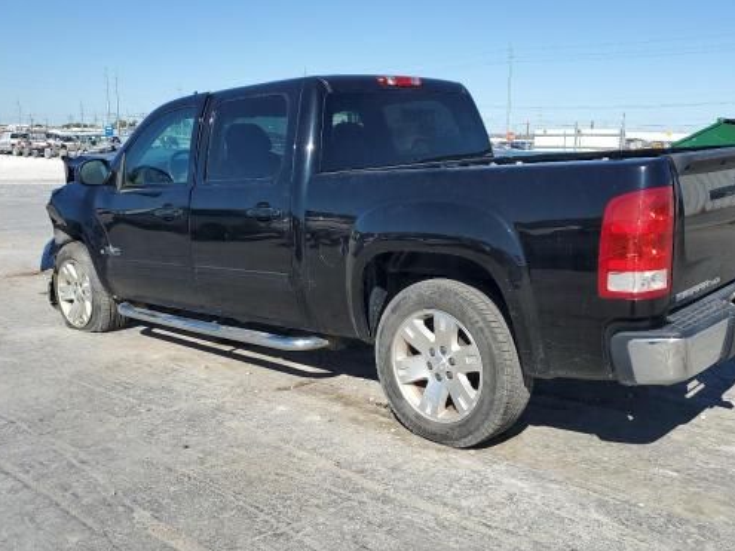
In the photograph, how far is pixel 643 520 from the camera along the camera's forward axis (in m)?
3.10

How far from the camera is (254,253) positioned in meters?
4.63

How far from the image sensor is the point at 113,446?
3.99 metres

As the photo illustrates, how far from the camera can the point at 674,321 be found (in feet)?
10.6

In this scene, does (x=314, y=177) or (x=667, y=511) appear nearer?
(x=667, y=511)

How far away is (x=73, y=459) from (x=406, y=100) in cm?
289

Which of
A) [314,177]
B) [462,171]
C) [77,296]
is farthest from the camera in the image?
[77,296]

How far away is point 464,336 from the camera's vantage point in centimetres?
376

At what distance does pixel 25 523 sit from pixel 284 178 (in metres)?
2.22

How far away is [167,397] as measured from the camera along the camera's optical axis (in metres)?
4.78

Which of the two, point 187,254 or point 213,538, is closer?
point 213,538

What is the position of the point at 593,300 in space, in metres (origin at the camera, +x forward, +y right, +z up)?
(3.21, 0.95, -0.11)

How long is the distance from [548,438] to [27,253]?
9545mm

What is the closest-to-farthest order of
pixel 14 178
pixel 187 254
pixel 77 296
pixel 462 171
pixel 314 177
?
pixel 462 171, pixel 314 177, pixel 187 254, pixel 77 296, pixel 14 178

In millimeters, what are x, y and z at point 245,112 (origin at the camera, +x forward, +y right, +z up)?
(4895, -777, 1044)

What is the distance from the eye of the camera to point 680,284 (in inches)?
130

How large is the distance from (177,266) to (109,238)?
37.8 inches

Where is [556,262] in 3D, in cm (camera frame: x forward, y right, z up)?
(328, 81, 6)

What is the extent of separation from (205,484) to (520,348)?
1565mm

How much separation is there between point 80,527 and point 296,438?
3.96ft

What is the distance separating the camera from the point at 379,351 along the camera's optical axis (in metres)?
4.07

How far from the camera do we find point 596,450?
382 centimetres

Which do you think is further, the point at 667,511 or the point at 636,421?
the point at 636,421
